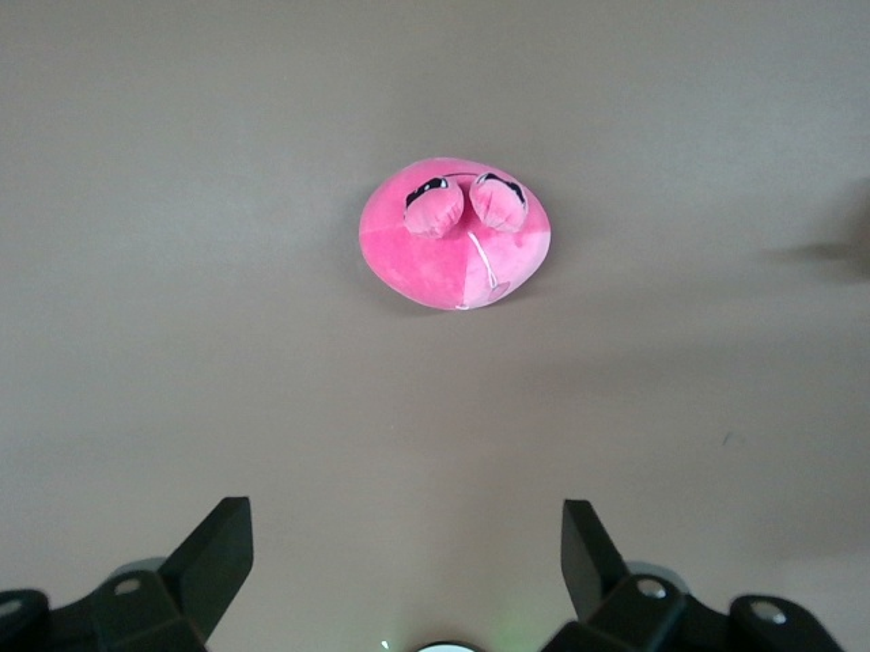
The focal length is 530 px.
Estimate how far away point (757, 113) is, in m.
0.582
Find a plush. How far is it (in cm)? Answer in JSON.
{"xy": [454, 234], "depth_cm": 47.4}
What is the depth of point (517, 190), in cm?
46.2
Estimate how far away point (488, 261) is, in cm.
49.3
